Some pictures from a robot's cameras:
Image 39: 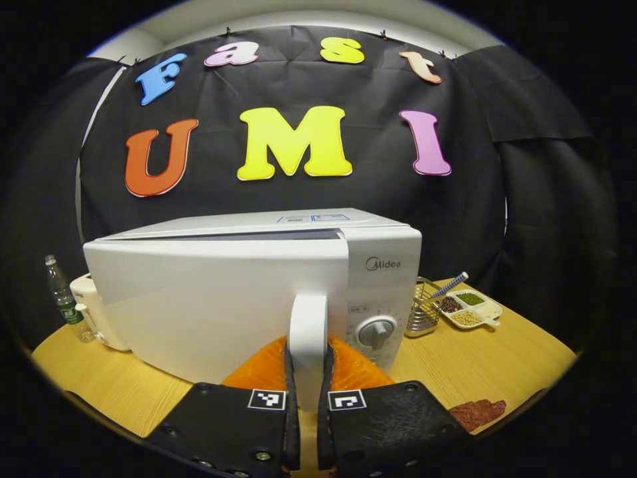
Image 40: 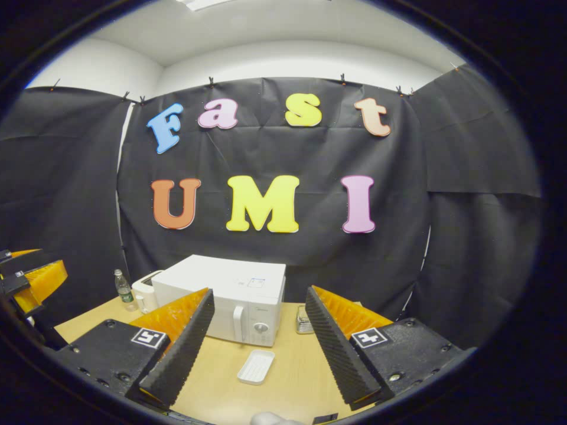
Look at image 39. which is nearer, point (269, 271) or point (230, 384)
point (230, 384)
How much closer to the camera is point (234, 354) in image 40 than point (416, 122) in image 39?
0.186 m
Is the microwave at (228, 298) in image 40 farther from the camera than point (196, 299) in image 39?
yes
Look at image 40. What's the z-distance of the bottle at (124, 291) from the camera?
0.472 m
